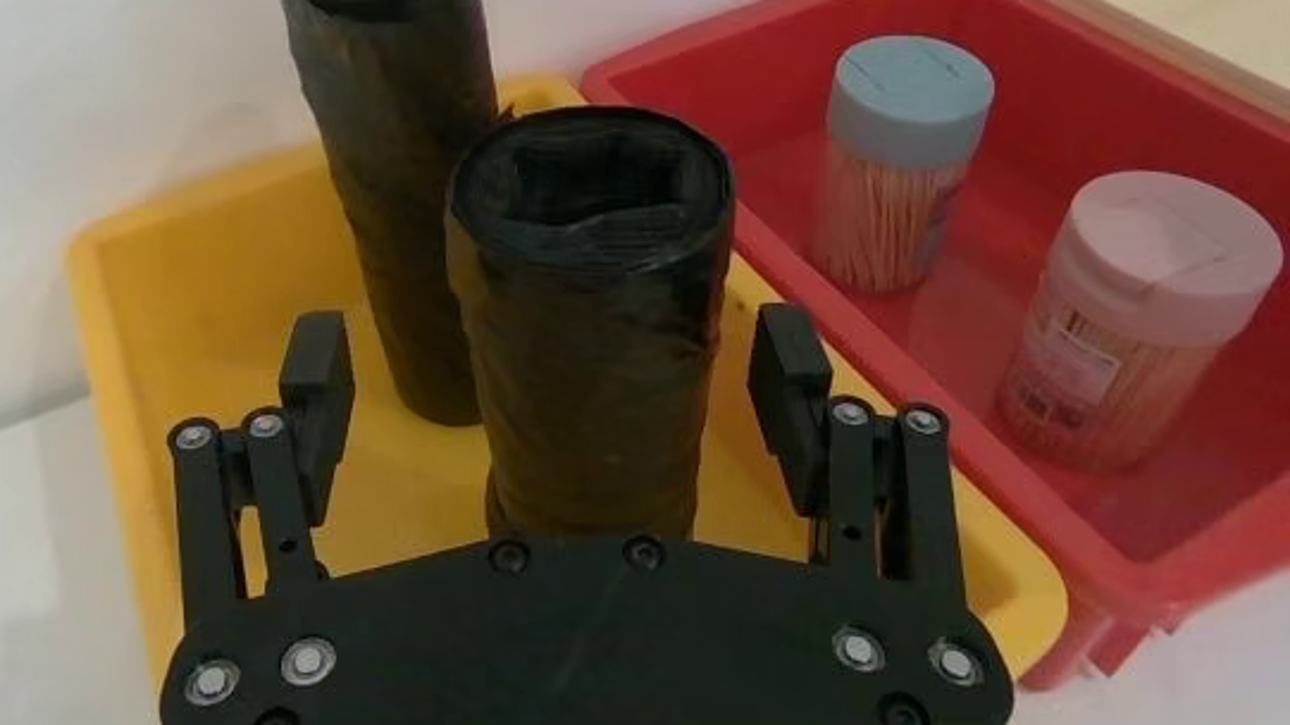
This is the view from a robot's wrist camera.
how long is the thing, the pink-lidded jar at pixel (1148, 315) Answer: 9.2 cm
Is it the pink-lidded jar at pixel (1148, 315) or the garbage bag at pixel (587, 330) that's closer to the camera? Answer: the garbage bag
Not the pixel distance, the real one: how far is the garbage bag at pixel (587, 330) from the pink-lidded jar at pixel (1148, 315)? Answer: 18.0 cm
